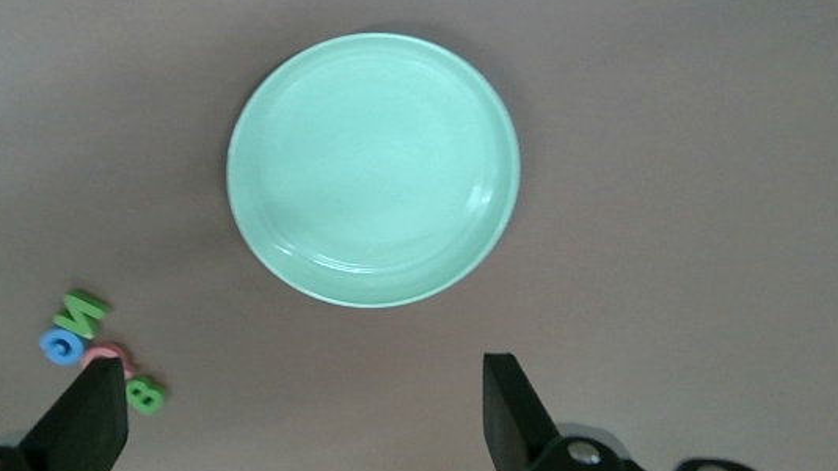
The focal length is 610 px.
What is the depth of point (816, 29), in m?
0.415
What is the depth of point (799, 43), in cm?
41.8
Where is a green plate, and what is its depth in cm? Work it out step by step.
Pixel: (374, 149)
Edges: (228, 170), (518, 170)
Apparent span = 518 - 228 = 290 px
Actual span ≈ 19.8 cm
Depth = focal length * actual span / apparent span = 610 * 19.8 / 290 = 41.6 cm
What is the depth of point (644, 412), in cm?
50.1
